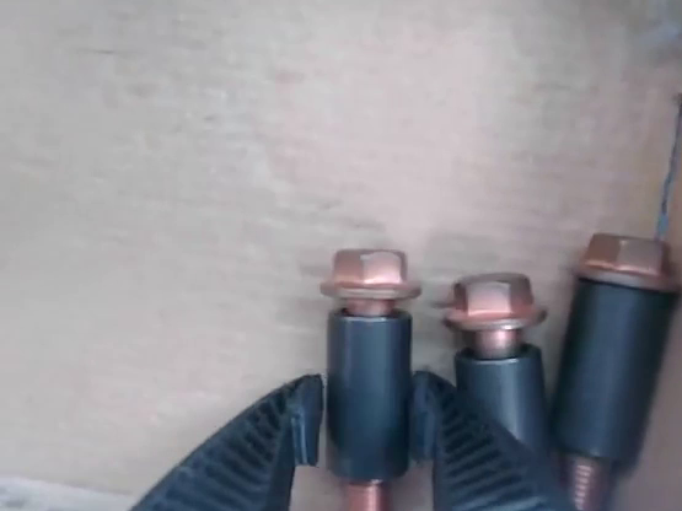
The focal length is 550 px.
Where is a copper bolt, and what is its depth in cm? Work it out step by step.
Position in the image: (493, 307)
Opposite edges: (466, 277), (521, 338)
Span in pixels = √((521 − 466)² + (338 − 277)²) = 82 px
True span ≈ 1.8 cm
Depth = focal length × true span / span in pixels = 550 × 1.8 / 82 = 12.1 cm
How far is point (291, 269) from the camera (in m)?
0.140
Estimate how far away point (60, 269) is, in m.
0.143
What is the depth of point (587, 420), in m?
0.128
